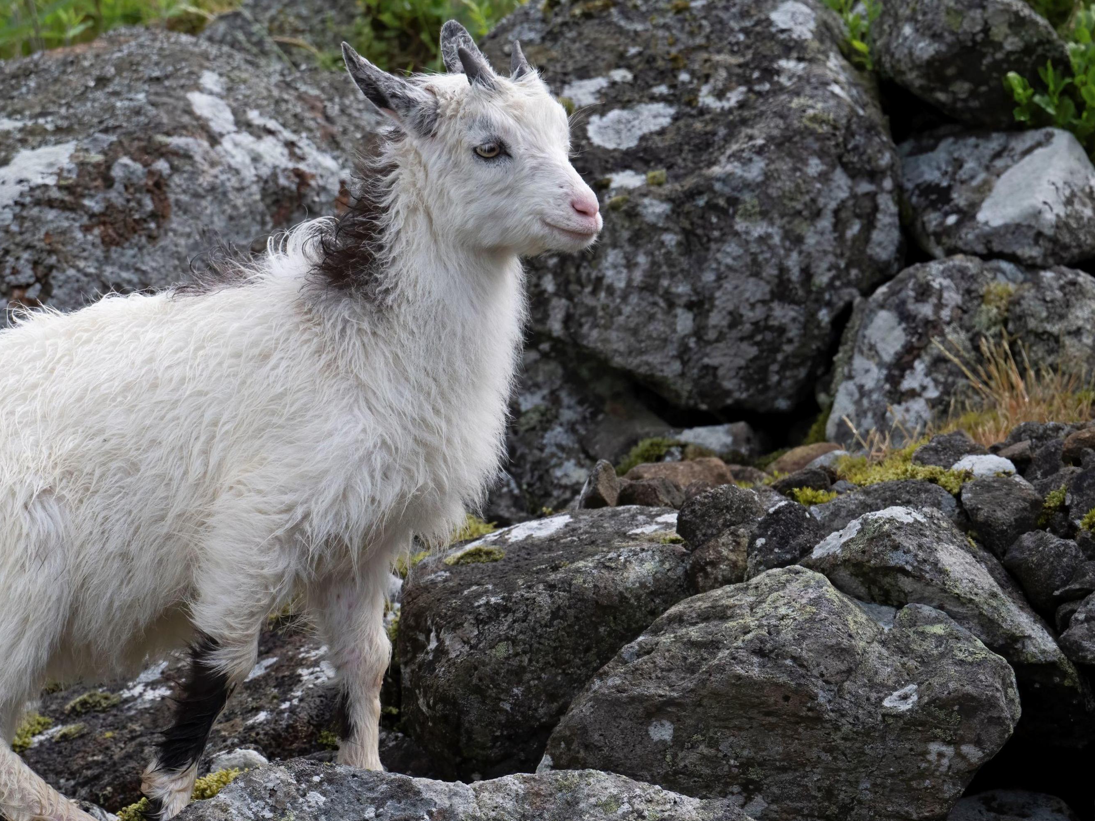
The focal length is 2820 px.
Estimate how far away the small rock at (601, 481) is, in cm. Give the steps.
Edge pixels: (605, 460), (589, 508)
True span ≈ 29.3 cm
Span in the image = sqrt((605 - 589)^2 + (508 - 460)^2) = 51 px
Distance from the camera = focal length * true span / span in the image = 2820 * 29.3 / 51 = 1620.1 cm
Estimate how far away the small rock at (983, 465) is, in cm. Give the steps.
Edge pixels: (950, 468), (1015, 467)
True span ≈ 31.8 cm
Span in the image = sqrt((1015 - 950)^2 + (468 - 467)^2) = 65 px
Distance from the camera = focal length * true span / span in the image = 2820 * 31.8 / 65 = 1379.6 cm
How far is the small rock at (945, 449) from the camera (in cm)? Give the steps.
Edge pixels: (912, 463), (972, 439)
True span ≈ 33.4 cm
Span in the image = sqrt((972 - 912)^2 + (463 - 439)^2) = 65 px
Distance from the camera = focal length * true span / span in the image = 2820 * 33.4 / 65 = 1449.0 cm
